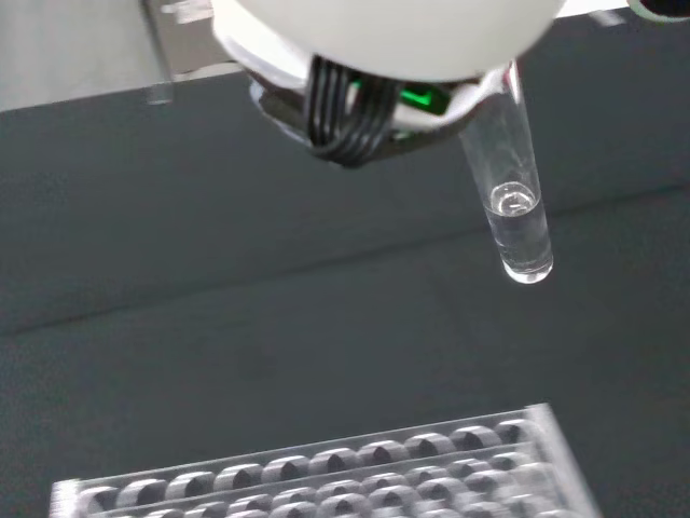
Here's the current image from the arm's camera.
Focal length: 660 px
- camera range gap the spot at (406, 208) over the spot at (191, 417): 0.138 m
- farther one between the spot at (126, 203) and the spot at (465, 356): The spot at (126, 203)
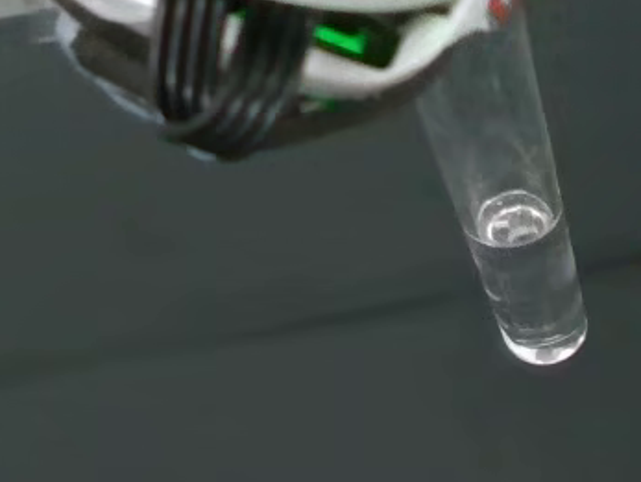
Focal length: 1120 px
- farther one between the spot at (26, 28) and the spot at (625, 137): The spot at (26, 28)
